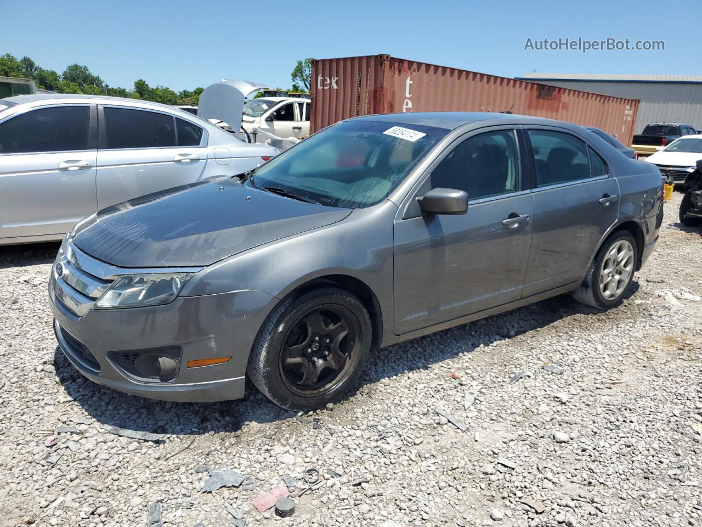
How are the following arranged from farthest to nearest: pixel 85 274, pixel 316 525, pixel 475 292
pixel 475 292
pixel 85 274
pixel 316 525

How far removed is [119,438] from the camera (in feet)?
9.18

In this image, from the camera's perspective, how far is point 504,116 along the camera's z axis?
399 cm

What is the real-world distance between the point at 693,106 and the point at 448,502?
1904 inches

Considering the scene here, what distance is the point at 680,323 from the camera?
466 cm

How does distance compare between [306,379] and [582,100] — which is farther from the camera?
[582,100]

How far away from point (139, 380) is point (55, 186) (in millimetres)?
3358

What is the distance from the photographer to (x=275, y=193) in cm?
347

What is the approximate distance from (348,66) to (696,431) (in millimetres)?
9621

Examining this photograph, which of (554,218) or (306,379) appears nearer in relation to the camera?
(306,379)

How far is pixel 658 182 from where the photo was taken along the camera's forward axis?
489 centimetres

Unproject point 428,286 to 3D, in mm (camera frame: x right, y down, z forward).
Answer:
(477, 140, 3330)

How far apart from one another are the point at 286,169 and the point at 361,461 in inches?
82.5

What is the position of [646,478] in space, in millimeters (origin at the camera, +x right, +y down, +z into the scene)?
(1461, 1065, 2680)

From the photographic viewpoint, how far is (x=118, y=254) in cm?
276

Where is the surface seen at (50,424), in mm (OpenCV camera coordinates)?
(-1594, 853, 2869)

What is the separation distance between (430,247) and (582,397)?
1375 mm

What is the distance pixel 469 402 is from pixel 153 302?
1934 millimetres

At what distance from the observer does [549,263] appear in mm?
4047

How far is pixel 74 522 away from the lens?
7.39 ft

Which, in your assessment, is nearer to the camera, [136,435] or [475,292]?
[136,435]

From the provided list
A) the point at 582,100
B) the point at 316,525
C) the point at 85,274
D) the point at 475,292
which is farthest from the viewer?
the point at 582,100

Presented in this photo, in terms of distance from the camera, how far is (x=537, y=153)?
156 inches
